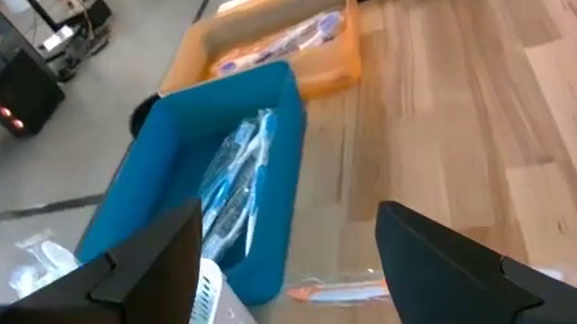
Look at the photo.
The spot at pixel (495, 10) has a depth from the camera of 0.490 metres.
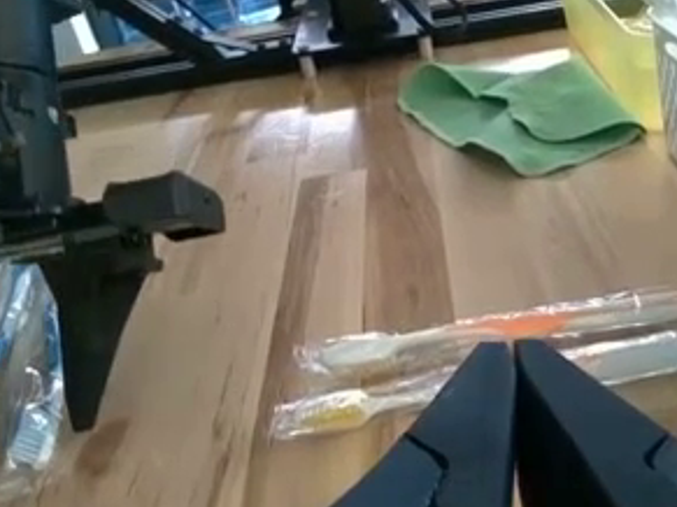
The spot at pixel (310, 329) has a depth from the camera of 0.366 metres.
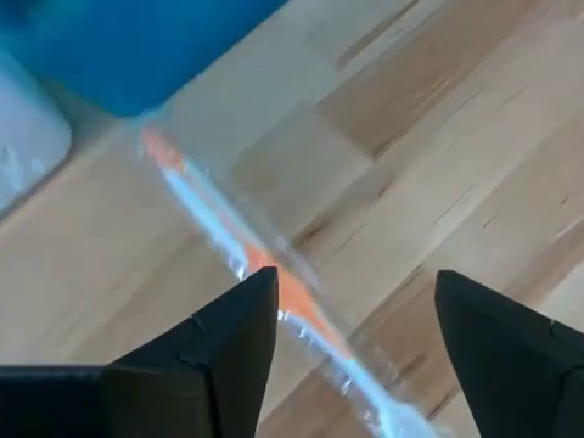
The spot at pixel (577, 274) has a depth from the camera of 0.152 metres.
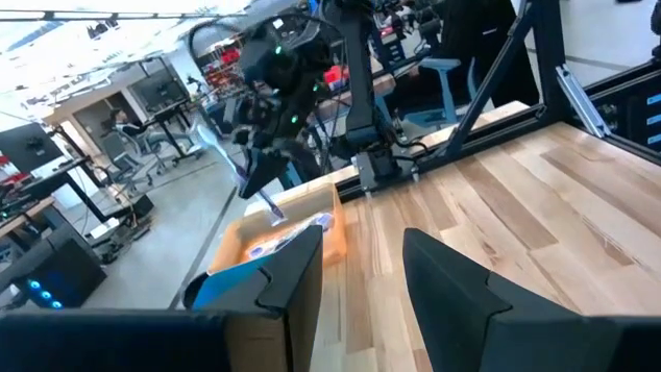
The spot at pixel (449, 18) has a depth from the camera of 1.621 metres.
